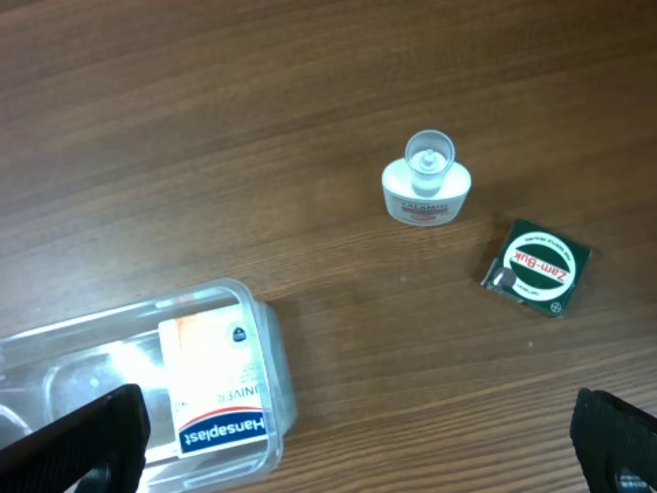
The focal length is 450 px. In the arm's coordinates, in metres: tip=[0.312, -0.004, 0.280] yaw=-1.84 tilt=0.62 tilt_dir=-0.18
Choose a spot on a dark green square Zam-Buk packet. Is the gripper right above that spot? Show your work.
Dark green square Zam-Buk packet: pixel (534, 273)
Where the gripper would land: (392, 349)
Error right in the image ≈ 0.114 m
Error up in the image ≈ 0.063 m
Image right, in the arm's axes = (cos(yaw), sin(yaw)) = (cos(-1.84), sin(-1.84)) = (-0.266, -0.964)
Image up, in the arm's axes = (-sin(yaw), cos(yaw)) = (0.964, -0.266)
Move = error right × image right + error up × image up = 0.114 × (-0.266, -0.964) + 0.063 × (0.964, -0.266) = (0.030, -0.127) m
Goal = tip + move = (0.312, -0.004) + (0.030, -0.127) = (0.342, -0.131) m
Length of the move = √(0.030² + (-0.127)²) = 0.130 m
Lined up (within 0.02 m)? 0.130 ≥ 0.02, so no
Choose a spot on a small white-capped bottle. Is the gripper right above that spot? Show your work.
Small white-capped bottle: pixel (424, 180)
Where the gripper would land: (392, 349)
Error right in the image ≈ 0.022 m
Error up in the image ≈ 0.112 m
Image right, in the arm's axes = (cos(yaw), sin(yaw)) = (cos(-1.84), sin(-1.84)) = (-0.266, -0.964)
Image up, in the arm's axes = (-sin(yaw), cos(yaw)) = (0.964, -0.266)
Move = error right × image right + error up × image up = 0.022 × (-0.266, -0.964) + 0.112 × (0.964, -0.266) = (0.102, -0.051) m
Goal = tip + move = (0.312, -0.004) + (0.102, -0.051) = (0.414, -0.055) m
Length of the move = √(0.102² + (-0.051)²) = 0.114 m
Lined up (within 0.02 m)? 0.114 ≥ 0.02, so no
